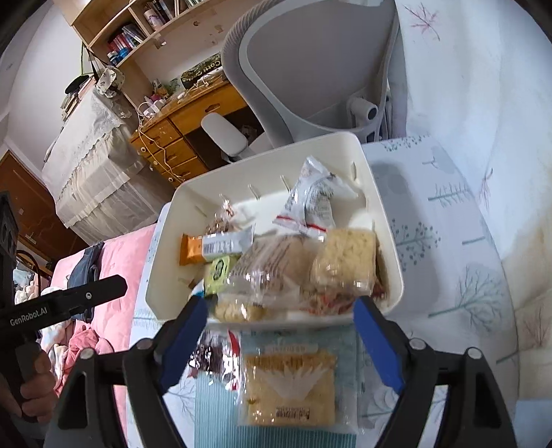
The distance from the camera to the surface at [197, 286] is 30.4 centimetres.
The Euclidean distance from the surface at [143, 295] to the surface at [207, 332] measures 21.2 centimetres.
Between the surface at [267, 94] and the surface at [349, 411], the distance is 49.4 centimetres.
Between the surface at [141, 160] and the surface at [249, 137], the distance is 75.8 centimetres.
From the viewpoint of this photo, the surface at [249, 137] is 145.6 centimetres away.
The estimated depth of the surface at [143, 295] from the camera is 40.9 centimetres.
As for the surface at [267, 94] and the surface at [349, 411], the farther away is the surface at [267, 94].
